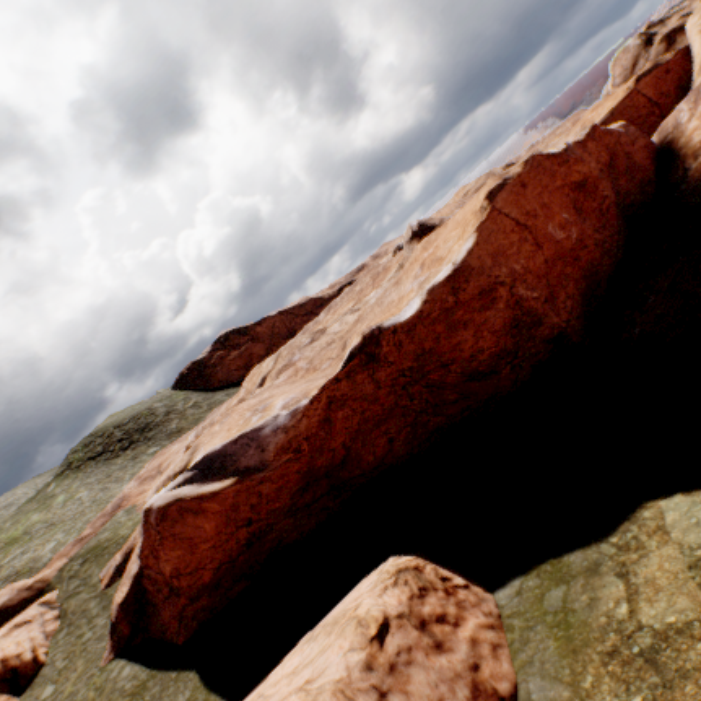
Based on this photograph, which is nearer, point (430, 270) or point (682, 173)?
point (430, 270)

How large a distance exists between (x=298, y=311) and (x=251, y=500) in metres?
50.7

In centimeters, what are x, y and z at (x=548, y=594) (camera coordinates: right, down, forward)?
(549, 679, 1369)

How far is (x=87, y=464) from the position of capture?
189 ft

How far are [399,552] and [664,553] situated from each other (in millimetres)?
7957

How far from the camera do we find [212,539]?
2020 centimetres

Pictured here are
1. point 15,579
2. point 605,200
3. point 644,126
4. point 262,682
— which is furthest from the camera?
point 644,126

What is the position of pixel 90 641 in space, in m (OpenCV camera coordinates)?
(-12.44, 14.02, 24.08)

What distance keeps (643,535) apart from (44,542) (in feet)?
139

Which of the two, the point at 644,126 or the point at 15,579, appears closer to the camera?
the point at 15,579

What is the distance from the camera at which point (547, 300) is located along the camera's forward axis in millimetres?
23823

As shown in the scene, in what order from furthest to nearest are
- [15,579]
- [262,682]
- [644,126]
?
[644,126] > [15,579] > [262,682]

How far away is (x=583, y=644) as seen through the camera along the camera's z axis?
38.9ft

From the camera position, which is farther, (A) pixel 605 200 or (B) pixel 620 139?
(B) pixel 620 139

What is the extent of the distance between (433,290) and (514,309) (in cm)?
415

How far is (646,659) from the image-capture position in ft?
35.5

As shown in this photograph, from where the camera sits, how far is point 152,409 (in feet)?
200

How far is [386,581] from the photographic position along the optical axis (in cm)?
1470

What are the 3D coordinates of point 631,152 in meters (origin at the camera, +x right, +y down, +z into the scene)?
(17.90, -12.39, 33.82)

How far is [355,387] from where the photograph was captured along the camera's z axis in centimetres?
2147

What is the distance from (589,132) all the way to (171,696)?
34459 mm

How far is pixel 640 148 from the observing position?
34300 millimetres

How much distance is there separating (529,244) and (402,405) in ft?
30.2
